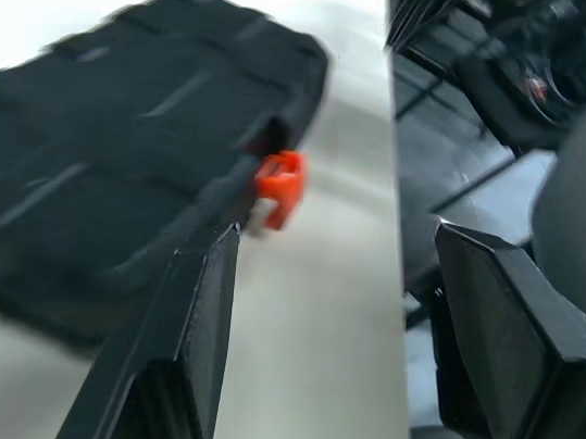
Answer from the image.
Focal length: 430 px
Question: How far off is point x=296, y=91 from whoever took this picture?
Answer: about 25.6 cm

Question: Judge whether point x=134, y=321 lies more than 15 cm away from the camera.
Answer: no

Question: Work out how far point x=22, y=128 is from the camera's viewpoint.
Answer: about 18.1 cm

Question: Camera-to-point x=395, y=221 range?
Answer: about 29.4 cm

